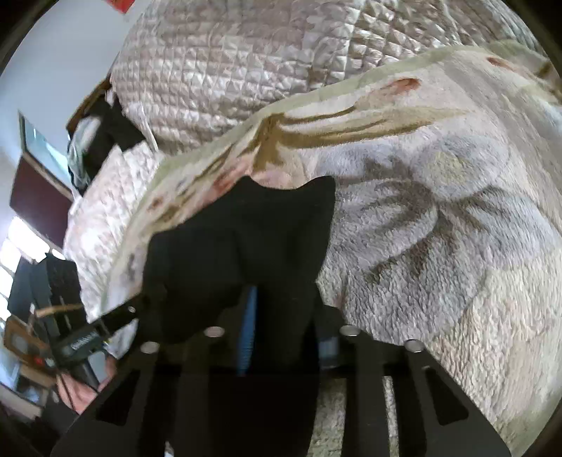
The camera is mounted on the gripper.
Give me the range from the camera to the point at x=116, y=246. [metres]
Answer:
about 0.417 metres
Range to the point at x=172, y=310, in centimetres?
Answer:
about 15.7 centimetres
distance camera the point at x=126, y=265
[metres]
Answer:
about 0.344 metres
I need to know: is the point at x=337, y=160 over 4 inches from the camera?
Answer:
yes
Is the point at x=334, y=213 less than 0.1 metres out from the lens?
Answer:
no
